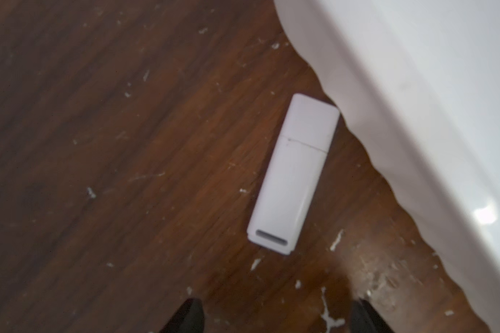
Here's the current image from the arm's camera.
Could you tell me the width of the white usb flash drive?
Around 2.0 centimetres
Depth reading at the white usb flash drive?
Around 9.6 centimetres
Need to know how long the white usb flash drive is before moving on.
Around 5.7 centimetres
